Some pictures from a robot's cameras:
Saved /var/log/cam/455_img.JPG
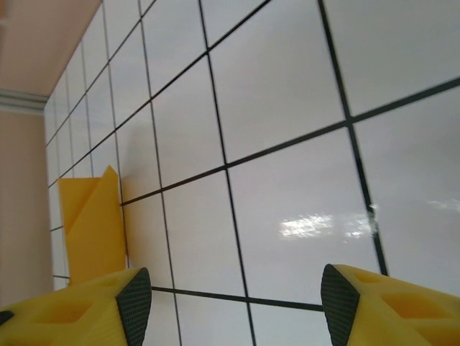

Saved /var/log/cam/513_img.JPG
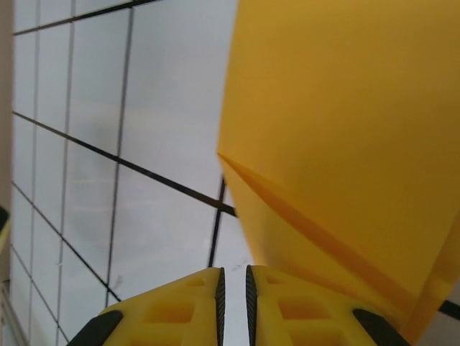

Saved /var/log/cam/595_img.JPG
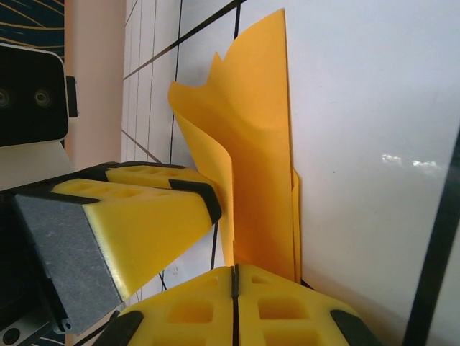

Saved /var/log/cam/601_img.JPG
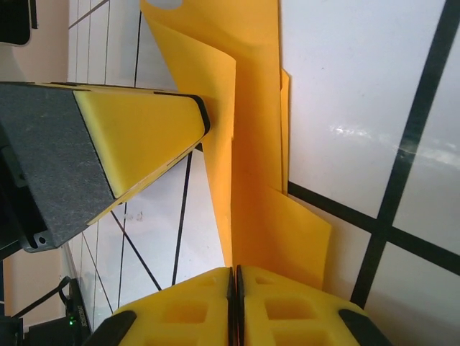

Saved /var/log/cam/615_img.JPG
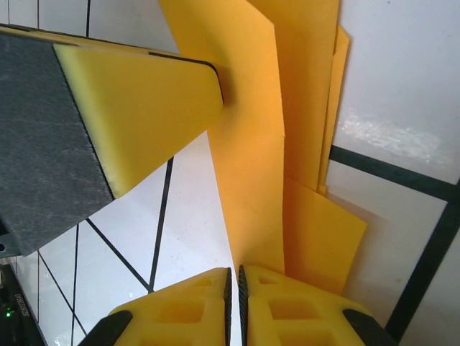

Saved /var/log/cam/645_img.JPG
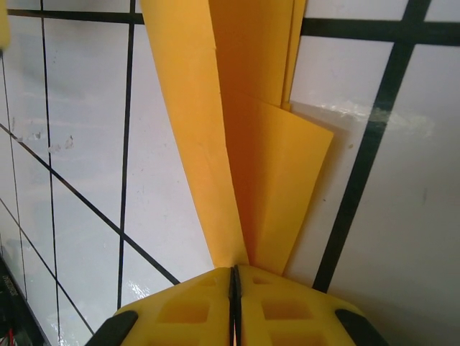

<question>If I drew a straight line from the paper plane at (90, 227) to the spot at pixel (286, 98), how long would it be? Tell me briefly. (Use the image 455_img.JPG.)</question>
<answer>Around 25.4 cm.</answer>
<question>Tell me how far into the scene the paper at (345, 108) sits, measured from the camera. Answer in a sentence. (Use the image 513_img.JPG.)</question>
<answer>It's 9.2 cm away.</answer>
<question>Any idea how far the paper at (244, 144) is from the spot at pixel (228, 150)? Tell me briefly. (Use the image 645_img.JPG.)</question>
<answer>Around 0.6 cm.</answer>
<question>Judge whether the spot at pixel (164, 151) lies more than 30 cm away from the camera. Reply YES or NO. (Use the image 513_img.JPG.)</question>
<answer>NO</answer>
